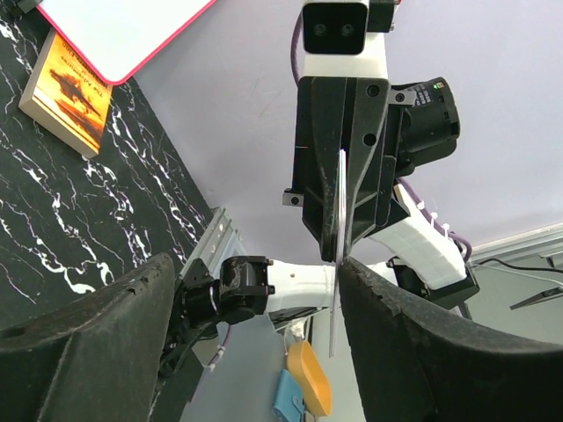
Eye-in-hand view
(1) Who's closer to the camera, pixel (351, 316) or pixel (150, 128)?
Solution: pixel (351, 316)
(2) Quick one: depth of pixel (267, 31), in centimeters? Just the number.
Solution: 66
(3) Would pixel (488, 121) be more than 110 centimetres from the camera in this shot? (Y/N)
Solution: N
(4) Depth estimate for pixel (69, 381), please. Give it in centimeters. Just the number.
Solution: 7
